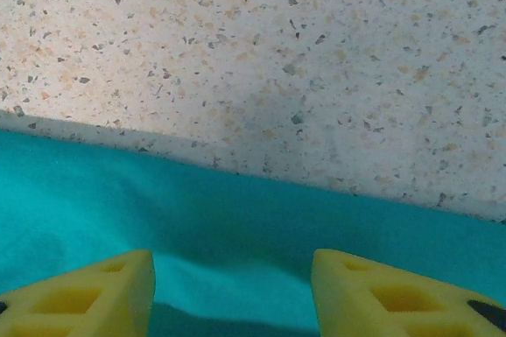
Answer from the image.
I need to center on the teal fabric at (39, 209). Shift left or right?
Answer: Left.
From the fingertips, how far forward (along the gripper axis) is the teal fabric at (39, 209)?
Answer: ~2.9 cm.
